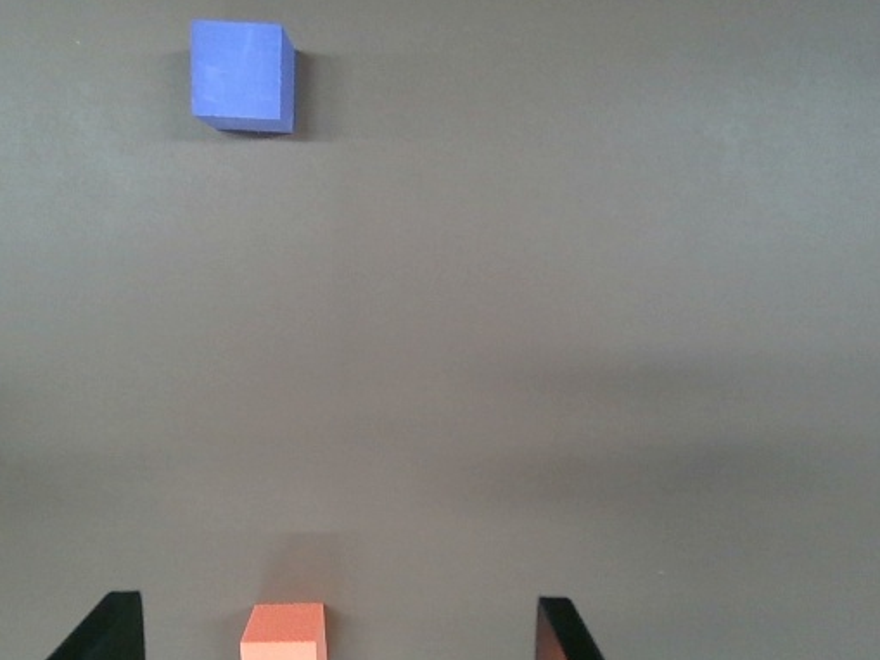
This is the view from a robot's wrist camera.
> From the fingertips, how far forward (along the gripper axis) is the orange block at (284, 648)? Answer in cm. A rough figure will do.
34 cm
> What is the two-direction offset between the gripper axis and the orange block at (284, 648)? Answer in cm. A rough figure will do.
7 cm left / 21 cm down
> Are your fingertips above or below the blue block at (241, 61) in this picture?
below
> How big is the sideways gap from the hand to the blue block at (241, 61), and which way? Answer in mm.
84 mm left
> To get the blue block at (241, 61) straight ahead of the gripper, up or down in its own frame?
up
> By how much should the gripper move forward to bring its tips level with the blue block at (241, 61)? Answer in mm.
304 mm
